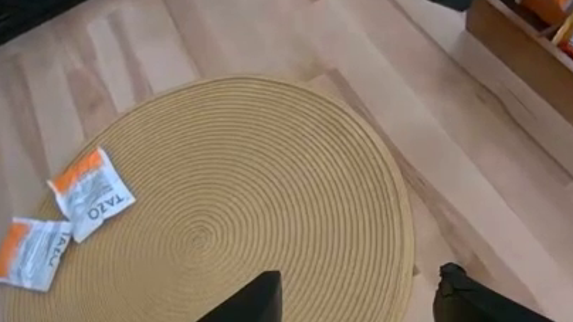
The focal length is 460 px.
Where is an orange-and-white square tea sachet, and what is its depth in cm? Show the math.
Position in the image: (92, 193)
Opposite edges: (63, 213), (117, 174)
Apparent size = sqrt((117 - 63)^2 + (213 - 174)^2) = 67 px
Real size: about 6.3 cm
Depth = focal length * real size / apparent size = 460 * 6.3 / 67 = 43.3 cm
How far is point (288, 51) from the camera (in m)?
0.48
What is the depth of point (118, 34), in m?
0.54
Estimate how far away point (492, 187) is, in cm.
37.1
